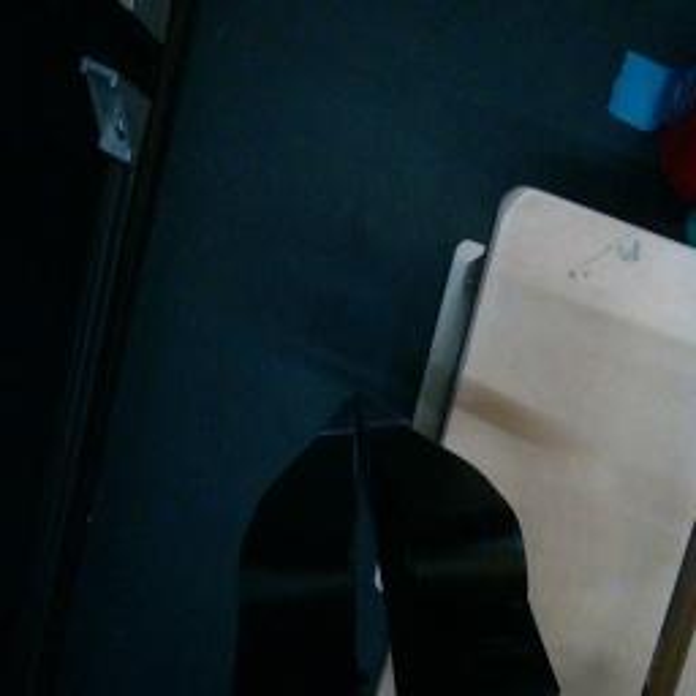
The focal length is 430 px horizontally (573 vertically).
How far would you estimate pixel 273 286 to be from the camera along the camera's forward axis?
26.4 centimetres

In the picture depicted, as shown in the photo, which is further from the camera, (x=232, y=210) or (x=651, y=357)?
(x=232, y=210)

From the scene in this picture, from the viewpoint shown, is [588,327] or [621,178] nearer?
[588,327]

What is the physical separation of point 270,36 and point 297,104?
3.4 cm

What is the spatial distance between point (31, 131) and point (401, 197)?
0.636ft

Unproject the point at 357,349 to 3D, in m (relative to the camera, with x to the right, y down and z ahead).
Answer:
(0.005, -0.001, 0.261)

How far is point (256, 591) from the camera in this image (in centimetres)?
6.9

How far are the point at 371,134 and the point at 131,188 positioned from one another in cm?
14.7

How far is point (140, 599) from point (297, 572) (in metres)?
0.277

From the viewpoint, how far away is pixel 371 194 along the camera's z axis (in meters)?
0.253

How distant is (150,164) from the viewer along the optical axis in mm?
262

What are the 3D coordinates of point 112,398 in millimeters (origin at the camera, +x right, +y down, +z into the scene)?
(-157, 24, 280)

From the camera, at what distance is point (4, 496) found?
0.801 feet

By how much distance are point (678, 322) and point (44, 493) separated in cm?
33.4

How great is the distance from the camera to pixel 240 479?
0.907 ft

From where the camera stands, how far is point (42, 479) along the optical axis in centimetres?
26.8

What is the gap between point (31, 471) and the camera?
0.258m

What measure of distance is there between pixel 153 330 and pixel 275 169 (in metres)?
0.111

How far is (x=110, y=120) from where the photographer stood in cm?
24.6

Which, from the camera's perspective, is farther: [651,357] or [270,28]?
[270,28]

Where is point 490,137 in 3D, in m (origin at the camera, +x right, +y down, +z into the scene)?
(0.081, -0.092, 0.242)
